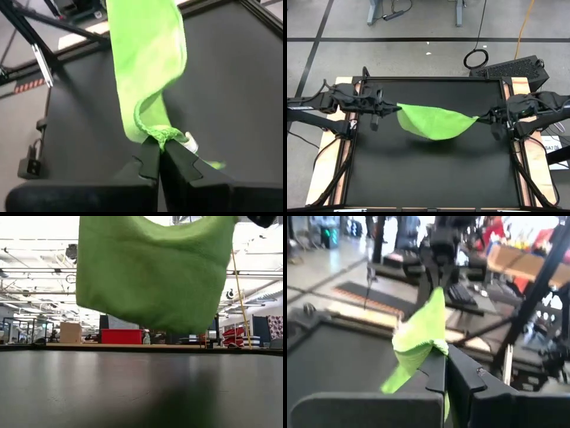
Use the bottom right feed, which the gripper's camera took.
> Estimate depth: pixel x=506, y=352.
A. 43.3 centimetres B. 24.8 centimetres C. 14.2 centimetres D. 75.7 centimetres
D
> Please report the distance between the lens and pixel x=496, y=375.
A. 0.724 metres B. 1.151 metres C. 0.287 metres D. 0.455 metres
A
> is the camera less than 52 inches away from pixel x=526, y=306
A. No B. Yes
B
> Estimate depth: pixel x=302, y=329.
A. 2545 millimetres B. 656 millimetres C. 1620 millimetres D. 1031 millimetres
B
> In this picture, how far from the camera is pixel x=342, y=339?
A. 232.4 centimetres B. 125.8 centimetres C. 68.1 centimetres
C
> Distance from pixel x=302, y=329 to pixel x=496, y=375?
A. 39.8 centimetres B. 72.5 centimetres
B
